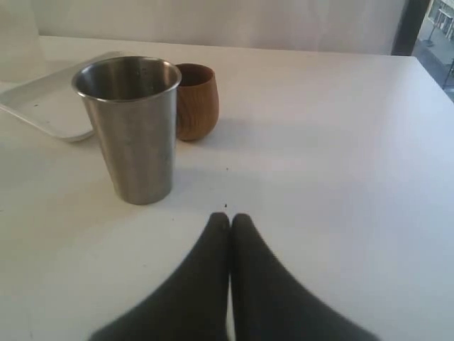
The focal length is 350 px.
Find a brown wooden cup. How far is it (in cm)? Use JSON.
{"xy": [195, 101], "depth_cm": 39.4}
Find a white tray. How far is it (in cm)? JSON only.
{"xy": [45, 103], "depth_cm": 50.5}
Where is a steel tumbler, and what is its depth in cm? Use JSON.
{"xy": [133, 129], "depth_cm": 27.5}
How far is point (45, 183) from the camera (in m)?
0.37
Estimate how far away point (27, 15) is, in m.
0.53
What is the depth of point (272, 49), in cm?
72.6
